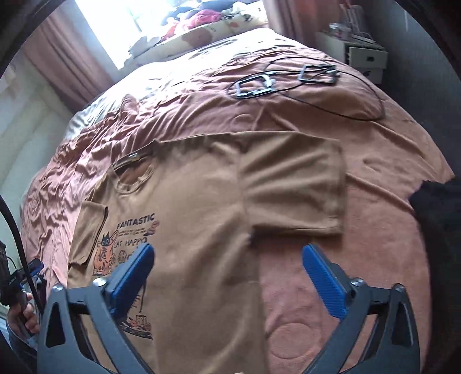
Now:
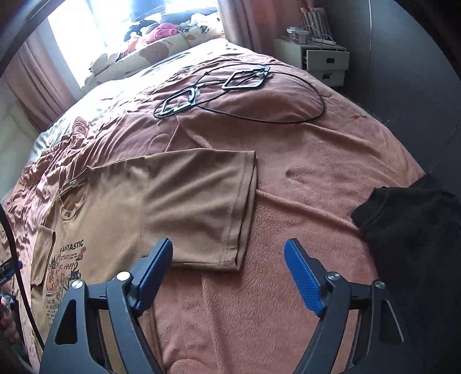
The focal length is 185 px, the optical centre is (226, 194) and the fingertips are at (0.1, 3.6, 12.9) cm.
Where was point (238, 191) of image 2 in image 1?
[332, 172]
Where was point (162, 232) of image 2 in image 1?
[266, 203]
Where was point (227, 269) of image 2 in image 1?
[333, 233]
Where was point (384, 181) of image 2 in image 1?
[427, 176]
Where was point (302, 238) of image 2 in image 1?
[380, 213]
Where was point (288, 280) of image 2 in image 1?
[375, 244]
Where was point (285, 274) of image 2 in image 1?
[372, 240]
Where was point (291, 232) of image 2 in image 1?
[372, 207]
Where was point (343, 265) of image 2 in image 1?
[405, 236]
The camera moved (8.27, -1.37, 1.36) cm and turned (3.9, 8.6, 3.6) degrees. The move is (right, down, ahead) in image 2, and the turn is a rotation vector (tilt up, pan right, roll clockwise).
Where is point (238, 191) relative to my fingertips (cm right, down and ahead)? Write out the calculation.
Same point in image 1: (332, 172)
Lens distortion: too large to triangulate
Depth ≈ 25.4 cm
Right of the camera = (x - centre x) * depth / focal length = (238 - 226) * 25.4 / 185 = 1.6 cm
Down from the camera = (y - centre y) * depth / focal length = (191 - 194) * 25.4 / 185 = -0.4 cm
Offset = (right, down, depth) - fingertips = (1.6, -0.4, 25.4) - (0.1, 3.6, 12.9) = (1.5, -4.0, 12.5) cm
Between the fingers? no
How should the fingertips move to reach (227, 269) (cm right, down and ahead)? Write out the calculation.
Same point in image 1: (333, 233)
Lens distortion: too large to triangulate
Depth ≈ 20.0 cm
Right of the camera ≈ 0.2 cm
Down from the camera ≈ 8.6 cm
Offset = (right, down, depth) - fingertips = (0.2, 8.6, 20.0) - (0.1, 3.6, 12.9) = (0.1, 5.0, 7.1) cm
Between the fingers? no
